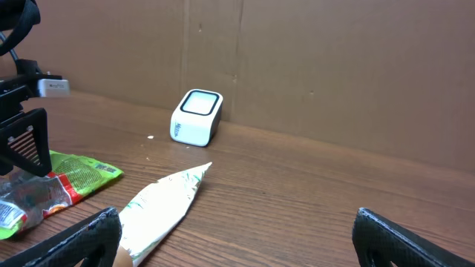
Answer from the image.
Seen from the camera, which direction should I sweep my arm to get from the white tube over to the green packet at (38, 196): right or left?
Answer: left
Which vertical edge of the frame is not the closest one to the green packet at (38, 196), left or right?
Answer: right
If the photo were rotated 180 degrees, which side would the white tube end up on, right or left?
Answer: right
